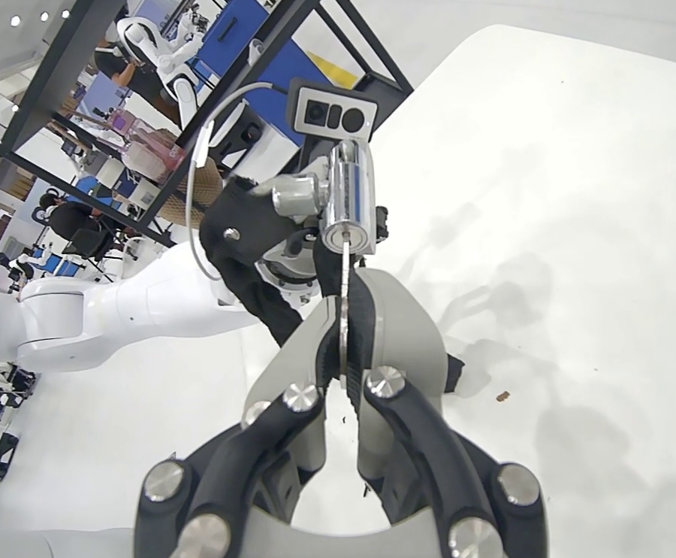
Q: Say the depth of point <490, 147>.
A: Approx. 40.2 cm
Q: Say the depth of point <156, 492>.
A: Approx. 6.7 cm
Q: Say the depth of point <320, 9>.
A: Approx. 109.7 cm
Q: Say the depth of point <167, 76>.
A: Approx. 276.1 cm
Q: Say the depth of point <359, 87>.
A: Approx. 123.1 cm
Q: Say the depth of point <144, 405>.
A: Approx. 238.1 cm
